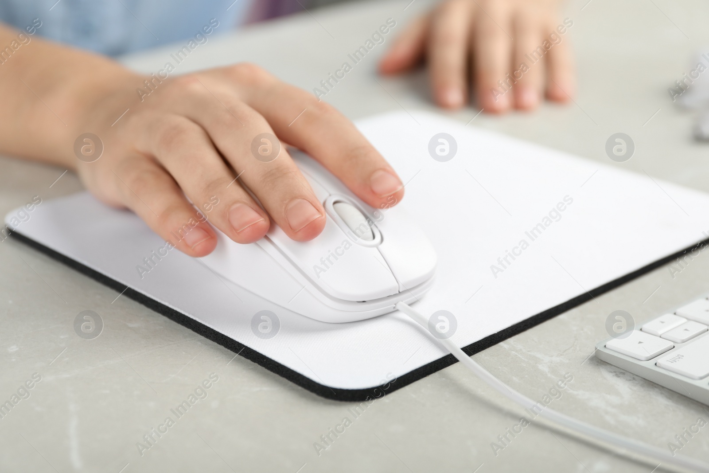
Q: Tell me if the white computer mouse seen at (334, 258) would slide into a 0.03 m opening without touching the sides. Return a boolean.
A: False
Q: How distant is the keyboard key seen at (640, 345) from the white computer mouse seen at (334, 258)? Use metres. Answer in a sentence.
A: The distance of the white computer mouse seen at (334, 258) from the keyboard key seen at (640, 345) is about 0.105 m.
